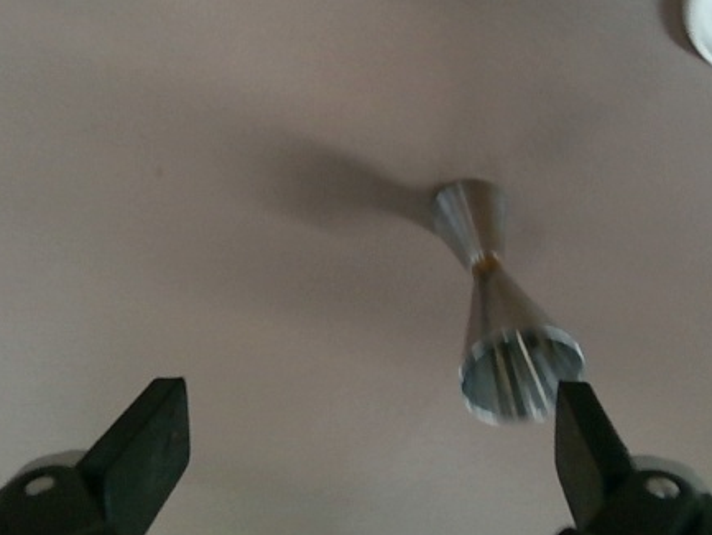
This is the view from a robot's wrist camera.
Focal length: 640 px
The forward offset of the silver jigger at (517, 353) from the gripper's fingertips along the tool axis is 85 mm.
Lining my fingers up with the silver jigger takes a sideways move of 52 mm to the right.
